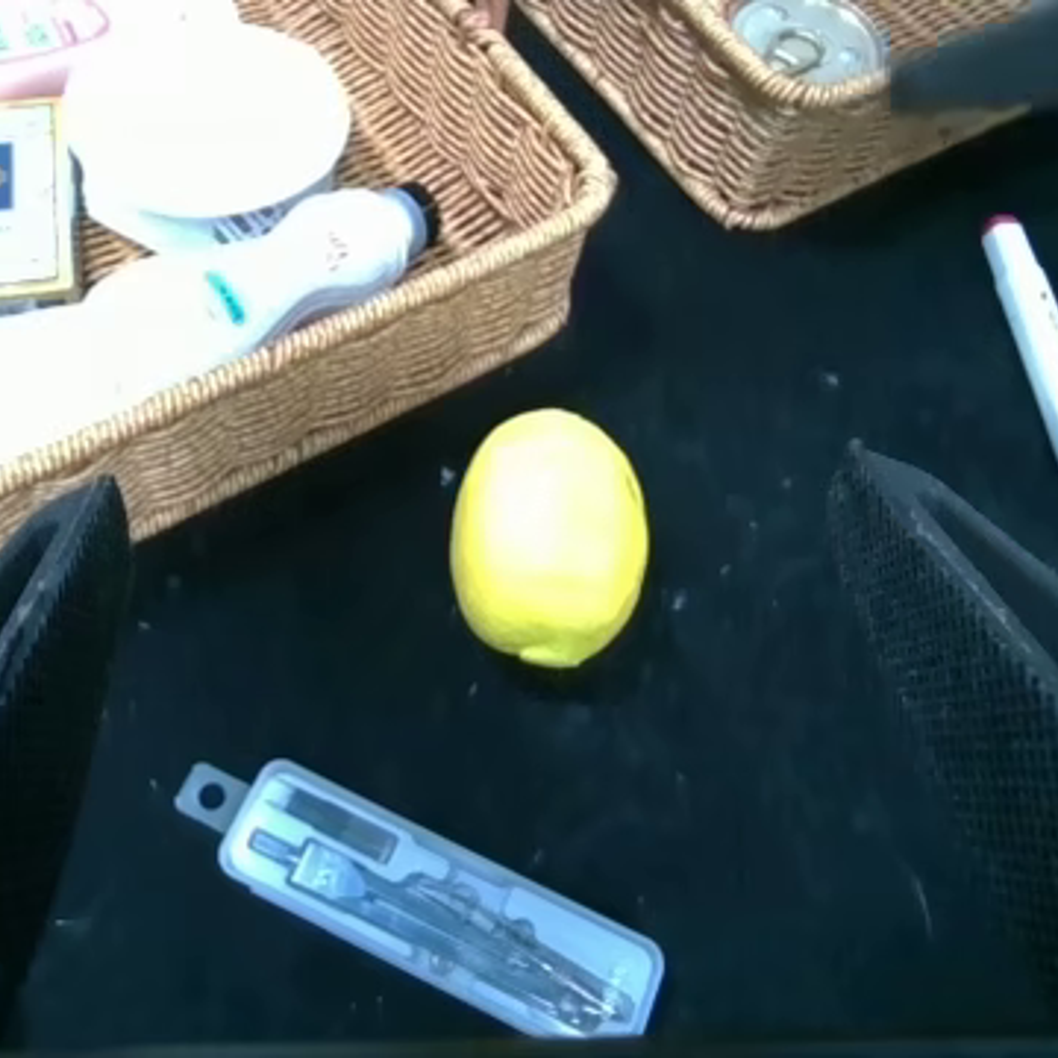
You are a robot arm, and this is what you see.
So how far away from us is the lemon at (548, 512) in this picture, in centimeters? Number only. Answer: 27.5
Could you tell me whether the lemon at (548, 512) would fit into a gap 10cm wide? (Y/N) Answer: Y
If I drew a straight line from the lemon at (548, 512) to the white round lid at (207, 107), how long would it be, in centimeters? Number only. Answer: 20.6
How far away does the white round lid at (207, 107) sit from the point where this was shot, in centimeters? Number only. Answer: 35.3
